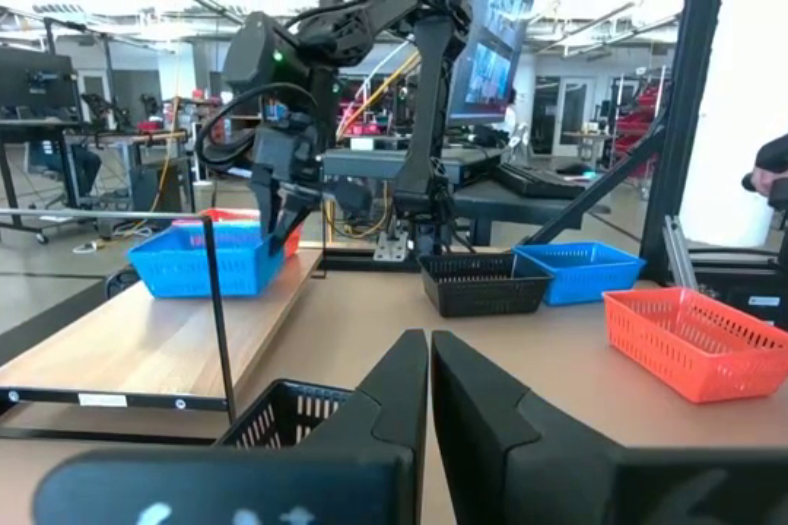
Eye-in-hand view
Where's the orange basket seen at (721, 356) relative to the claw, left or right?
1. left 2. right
2. right
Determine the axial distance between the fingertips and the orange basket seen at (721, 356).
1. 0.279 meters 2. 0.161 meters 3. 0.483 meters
1. 0.279 meters
